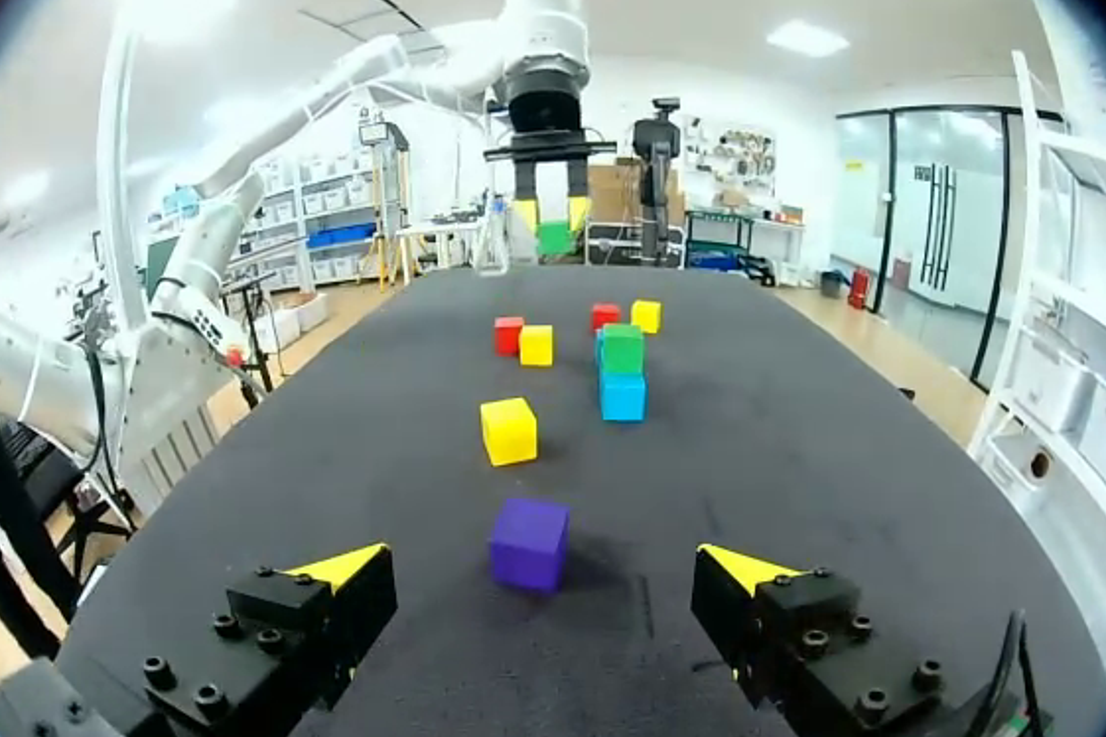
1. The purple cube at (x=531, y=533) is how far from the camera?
17 cm
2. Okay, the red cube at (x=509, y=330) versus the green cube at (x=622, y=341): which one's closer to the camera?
the green cube
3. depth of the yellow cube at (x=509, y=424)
25 cm
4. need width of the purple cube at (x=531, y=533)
3 cm
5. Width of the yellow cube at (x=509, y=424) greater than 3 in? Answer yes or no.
no
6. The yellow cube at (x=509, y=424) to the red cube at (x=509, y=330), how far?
18 cm
